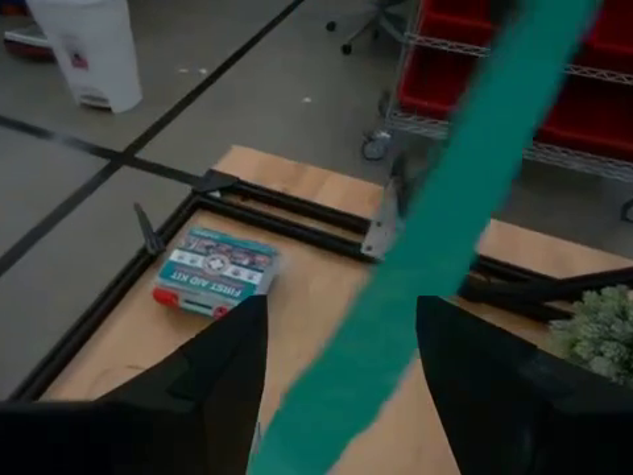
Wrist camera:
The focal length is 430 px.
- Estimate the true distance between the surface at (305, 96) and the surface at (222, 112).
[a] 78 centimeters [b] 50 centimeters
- b
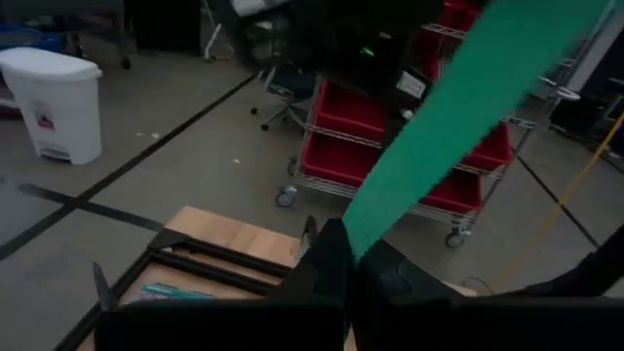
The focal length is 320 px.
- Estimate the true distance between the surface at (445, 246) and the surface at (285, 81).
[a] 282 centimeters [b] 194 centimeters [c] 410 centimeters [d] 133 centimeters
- b
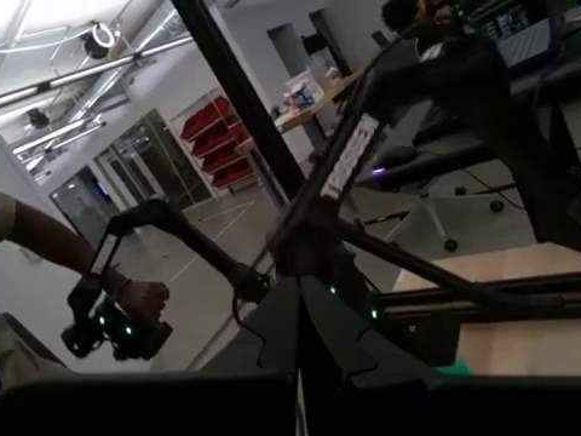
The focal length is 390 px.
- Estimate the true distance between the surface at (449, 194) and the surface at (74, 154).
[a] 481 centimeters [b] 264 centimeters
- a
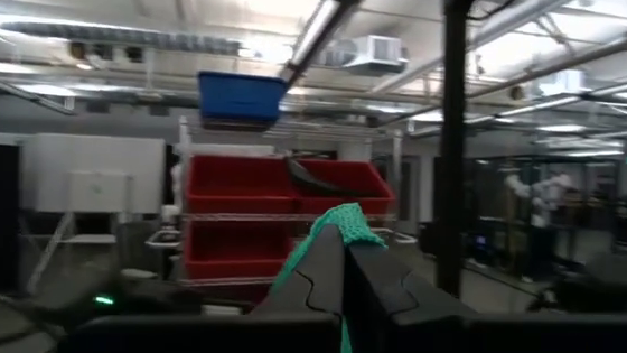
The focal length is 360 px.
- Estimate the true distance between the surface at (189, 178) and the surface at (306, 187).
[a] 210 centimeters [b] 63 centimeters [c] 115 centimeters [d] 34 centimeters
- b
